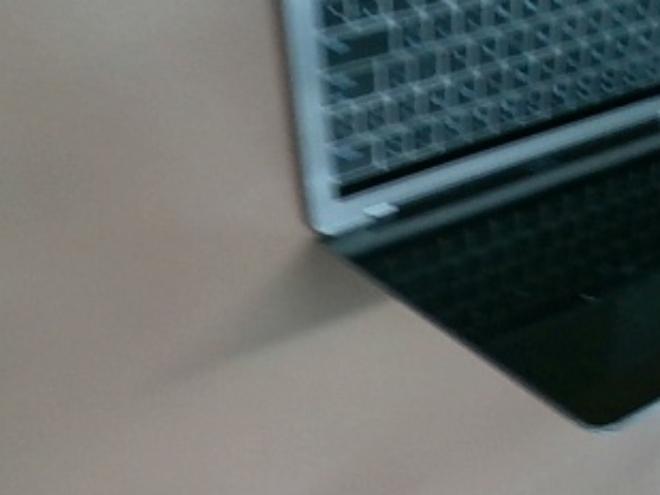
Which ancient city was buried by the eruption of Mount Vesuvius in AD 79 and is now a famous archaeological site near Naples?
Pompeii was buried by the eruption of Mount Vesuvius in AD 79.

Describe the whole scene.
An open laptop with a silver frame and dark keys sits on a plain beige-pink surface, only partly in view on the right. Its dark, glossy screen is toward the bottom of the picture and faintly reflects the keys. The image is blurry, and a soft shadow falls on the surface beside the laptop.

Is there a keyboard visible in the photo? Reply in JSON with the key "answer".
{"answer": "yes"}

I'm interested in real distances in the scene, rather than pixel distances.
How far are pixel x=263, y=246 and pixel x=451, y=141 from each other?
Close to 12.1 cm.

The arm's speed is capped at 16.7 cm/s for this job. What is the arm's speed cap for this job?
The arm's speed is capped at 16.7 cm/s.

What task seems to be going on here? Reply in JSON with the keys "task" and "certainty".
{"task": "viewing or approaching an open device, perhaps to close or handle it", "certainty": "low"}

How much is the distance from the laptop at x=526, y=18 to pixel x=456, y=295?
Around 17.6 cm.

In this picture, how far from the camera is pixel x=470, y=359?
It's 55.2 cm away.

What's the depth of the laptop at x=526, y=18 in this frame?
Depth: 46.5 cm.

